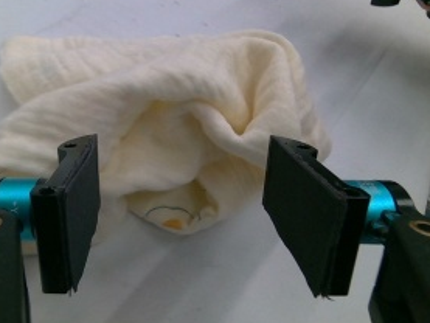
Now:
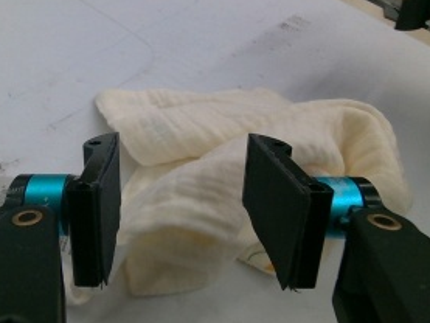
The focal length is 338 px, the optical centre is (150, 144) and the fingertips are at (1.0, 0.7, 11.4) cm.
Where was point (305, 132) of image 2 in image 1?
[187, 62]
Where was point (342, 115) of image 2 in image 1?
[246, 47]
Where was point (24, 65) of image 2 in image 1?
out of view
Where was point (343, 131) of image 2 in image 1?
[249, 66]
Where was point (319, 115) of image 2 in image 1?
[214, 46]
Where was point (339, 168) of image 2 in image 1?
[232, 106]
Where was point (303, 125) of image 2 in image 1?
[188, 55]
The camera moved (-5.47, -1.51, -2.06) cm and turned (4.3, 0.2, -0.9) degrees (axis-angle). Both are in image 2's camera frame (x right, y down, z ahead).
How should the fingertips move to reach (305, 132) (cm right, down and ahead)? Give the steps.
Same point in image 1: (187, 62)
Lens distortion: small
Corrected for the turn = (187, 62) rotated by (-4.3, -0.2, 0.9) degrees = (186, 89)
Parallax in x = 186 - 305 = -119 px
Pixels from centre = 186 - 150 = 36 px
Depth = (focal length × move right - pixels from centre × move ahead) / parallax = (338 × (-5.47) - 36 × (-2.06)) / (-119) = (-1848.86 - (-74.16)) / (-119) = -1774.7 / (-119) = 14.9 cm
Right of the camera = (x - centre x) × depth / focal length = (305 - 150) × 14.9 / 338 = 6.8 cm
Down from the camera = (y - centre y) × depth / focal length = (132 - 144) × 14.9 / 338 = -0.5 cm
From the fingertips = (right, down, depth) - fingertips = (6.8, -0.5, 14.9) - (1.0, 0.7, 11.4) = (5.8, -1.2, 3.5) cm
Between the fingers? no
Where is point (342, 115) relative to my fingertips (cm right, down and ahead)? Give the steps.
Same point in image 1: (246, 47)
Lens distortion: small
Corrected for the turn = (246, 47) rotated by (-4.3, -0.2, 0.9) degrees = (244, 75)
Parallax in x = 244 - 342 = -98 px
Pixels from centre = 244 - 150 = 94 px
Depth = (focal length × move right - pixels from centre × move ahead) / parallax = (338 × (-5.47) - 94 × (-2.06)) / (-98) = (-1848.86 - (-193.64)) / (-98) = -1655.22 / (-98) = 16.9 cm
Right of the camera = (x - centre x) × depth / focal length = (342 - 150) × 16.9 / 338 = 9.6 cm
Down from the camera = (y - centre y) × depth / focal length = (115 - 144) × 16.9 / 338 = -1.4 cm
From the fingertips = (right, down, depth) - fingertips = (9.6, -1.4, 16.9) - (1.0, 0.7, 11.4) = (8.6, -2.1, 5.5) cm
Between the fingers? no
